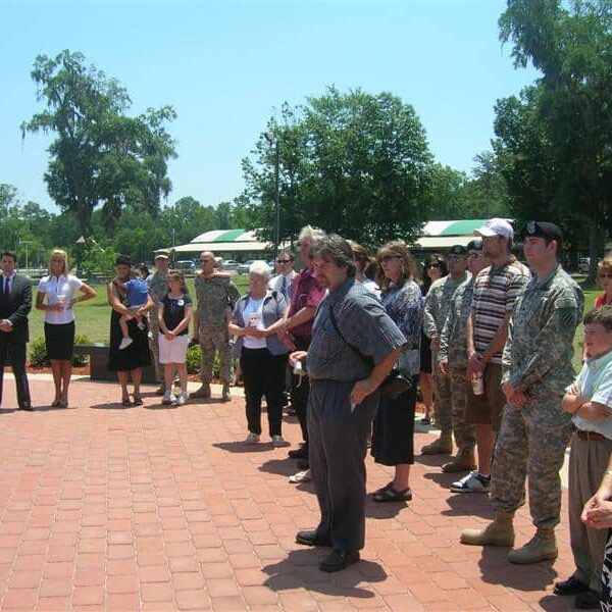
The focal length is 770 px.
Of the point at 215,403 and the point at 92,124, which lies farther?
the point at 92,124

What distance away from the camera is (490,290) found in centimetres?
547

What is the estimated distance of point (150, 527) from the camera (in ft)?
16.9

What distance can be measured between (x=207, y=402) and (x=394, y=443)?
460cm

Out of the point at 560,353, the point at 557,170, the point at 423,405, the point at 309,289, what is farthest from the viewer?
the point at 557,170

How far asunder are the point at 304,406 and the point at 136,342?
3.61m

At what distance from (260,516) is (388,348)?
6.02ft

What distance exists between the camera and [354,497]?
4410mm

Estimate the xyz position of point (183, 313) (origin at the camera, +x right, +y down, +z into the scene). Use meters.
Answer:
(-1.54, 0.10, 9.66)

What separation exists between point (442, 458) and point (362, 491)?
2.80 meters

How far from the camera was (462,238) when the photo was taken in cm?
7538

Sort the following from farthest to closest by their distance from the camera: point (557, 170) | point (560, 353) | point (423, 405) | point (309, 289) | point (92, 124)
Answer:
1. point (92, 124)
2. point (557, 170)
3. point (423, 405)
4. point (309, 289)
5. point (560, 353)

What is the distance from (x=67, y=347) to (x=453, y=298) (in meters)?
5.23

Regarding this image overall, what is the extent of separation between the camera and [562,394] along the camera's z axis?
169 inches

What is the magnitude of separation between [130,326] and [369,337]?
19.3 ft

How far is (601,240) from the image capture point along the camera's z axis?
4850 centimetres

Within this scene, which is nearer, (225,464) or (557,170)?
(225,464)

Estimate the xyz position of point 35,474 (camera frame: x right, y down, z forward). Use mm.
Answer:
(-2260, 1409, 6457)

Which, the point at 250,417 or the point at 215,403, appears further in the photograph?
the point at 215,403

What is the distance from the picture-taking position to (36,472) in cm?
652

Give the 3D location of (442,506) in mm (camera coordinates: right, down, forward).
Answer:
(993, 1461, 5641)

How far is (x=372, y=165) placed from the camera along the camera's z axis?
5181 cm

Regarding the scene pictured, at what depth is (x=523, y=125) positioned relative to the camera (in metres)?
51.5
